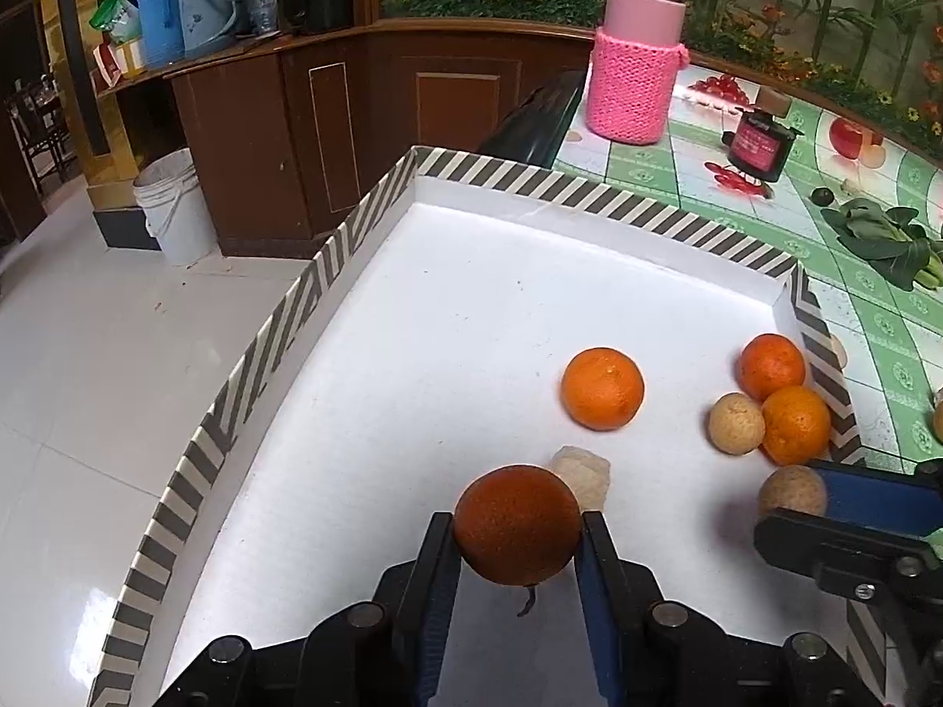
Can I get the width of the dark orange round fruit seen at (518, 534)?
3.0 centimetres
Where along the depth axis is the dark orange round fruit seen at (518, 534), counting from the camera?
10.3 centimetres
